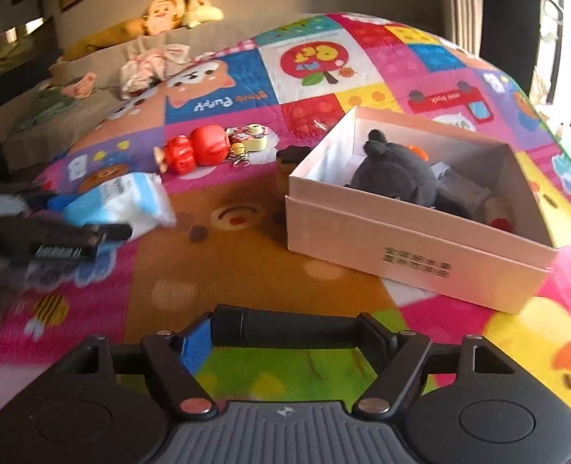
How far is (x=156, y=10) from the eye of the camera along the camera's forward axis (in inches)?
48.63

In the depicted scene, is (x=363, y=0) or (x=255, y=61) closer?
(x=255, y=61)

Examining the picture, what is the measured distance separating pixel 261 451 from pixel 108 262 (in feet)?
0.853

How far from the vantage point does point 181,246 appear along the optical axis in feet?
0.847

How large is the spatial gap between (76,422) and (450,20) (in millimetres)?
1168

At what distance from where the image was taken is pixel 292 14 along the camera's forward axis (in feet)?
3.544

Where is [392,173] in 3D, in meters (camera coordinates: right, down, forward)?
(0.080, -0.044, 0.214)

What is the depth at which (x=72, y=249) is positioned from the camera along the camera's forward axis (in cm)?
17.8

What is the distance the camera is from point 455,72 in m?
0.452

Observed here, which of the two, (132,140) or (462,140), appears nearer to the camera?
(462,140)

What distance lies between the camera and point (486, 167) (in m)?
0.299

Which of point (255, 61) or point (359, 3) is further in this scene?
point (359, 3)

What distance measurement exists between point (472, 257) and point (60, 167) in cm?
58.8

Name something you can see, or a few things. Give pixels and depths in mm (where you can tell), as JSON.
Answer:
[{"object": "black cylinder", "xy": [285, 330]}, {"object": "open pink cardboard box", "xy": [410, 247], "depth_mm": 190}, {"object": "dark plush toy", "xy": [398, 175], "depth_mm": 214}]

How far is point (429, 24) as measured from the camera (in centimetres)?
99.6

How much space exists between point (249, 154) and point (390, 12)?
123.0cm

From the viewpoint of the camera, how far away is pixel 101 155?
1.371 ft

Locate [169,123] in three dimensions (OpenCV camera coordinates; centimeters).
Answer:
(-19.2, -18.2, 45.5)
